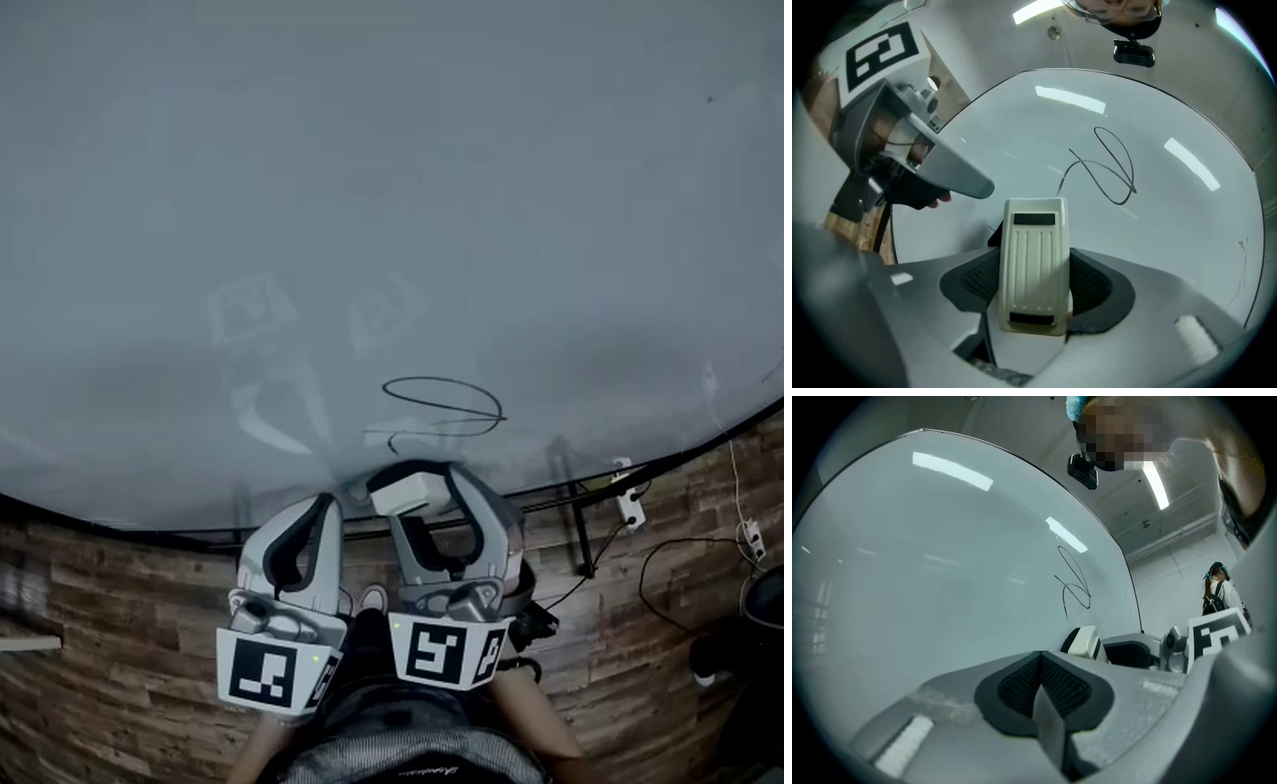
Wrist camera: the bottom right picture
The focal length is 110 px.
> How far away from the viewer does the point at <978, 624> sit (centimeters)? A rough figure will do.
10 centimeters
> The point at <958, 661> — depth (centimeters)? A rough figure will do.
8 centimeters
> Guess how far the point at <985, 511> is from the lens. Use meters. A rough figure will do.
0.14 meters
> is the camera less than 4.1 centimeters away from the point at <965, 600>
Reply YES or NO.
NO
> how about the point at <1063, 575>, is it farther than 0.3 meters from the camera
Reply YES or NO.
NO
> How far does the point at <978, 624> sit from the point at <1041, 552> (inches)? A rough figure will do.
5 inches
